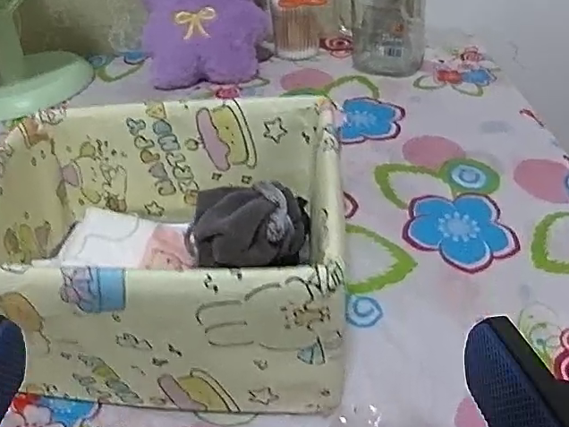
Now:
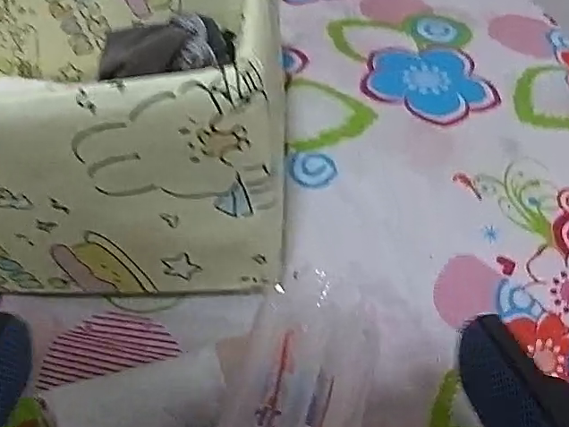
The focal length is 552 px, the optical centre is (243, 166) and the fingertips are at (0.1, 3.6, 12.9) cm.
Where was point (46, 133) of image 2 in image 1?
[175, 303]
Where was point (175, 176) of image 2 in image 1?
[271, 336]
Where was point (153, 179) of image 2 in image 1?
[253, 337]
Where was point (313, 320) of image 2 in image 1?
out of view
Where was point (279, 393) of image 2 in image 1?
out of view
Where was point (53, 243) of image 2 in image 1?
[161, 374]
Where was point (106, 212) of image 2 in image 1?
[212, 357]
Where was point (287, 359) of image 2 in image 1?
out of view
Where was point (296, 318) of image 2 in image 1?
out of view
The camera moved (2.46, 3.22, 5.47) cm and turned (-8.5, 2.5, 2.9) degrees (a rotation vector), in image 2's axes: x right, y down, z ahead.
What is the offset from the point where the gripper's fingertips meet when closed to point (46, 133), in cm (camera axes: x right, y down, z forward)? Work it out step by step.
Same point in image 1: (175, 303)
Lens distortion: too large to triangulate
Estimated depth ≈ 15.3 cm
Right of the camera ≈ -5.7 cm
Down from the camera ≈ -0.9 cm
Offset = (right, down, depth) − fingertips = (-5.7, -0.9, 15.3) − (0.1, 3.6, 12.9) = (-5.8, -4.5, 2.4) cm
Between the fingers? no
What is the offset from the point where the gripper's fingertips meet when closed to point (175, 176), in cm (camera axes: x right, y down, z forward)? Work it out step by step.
Same point in image 1: (271, 336)
Lens distortion: small
Without the rotation = (271, 336) rotated by (8.5, -2.5, -2.9) degrees = (253, 249)
Parallax in x = 253 − 175 = 78 px
Pixels from centre = 253 − 243 = 10 px
Depth = (focal length × move right − pixels from centre × move ahead) ÷ parallax = (552 × 2.46 − 10 × 5.47) ÷ 78 = (1357.92 − 54.7) ÷ 78 = 1303.22 ÷ 78 = 16.7 cm
Right of the camera = (x − centre x) × depth ÷ focal length = (175 − 243) × 16.7 ÷ 552 = -2.1 cm
Down from the camera = (y − centre y) × depth ÷ focal length = (176 − 166) × 16.7 ÷ 552 = 0.3 cm
Offset = (right, down, depth) − fingertips = (-2.1, 0.3, 16.7) − (0.1, 3.6, 12.9) = (-2.2, -3.3, 3.8) cm
Between the fingers? no
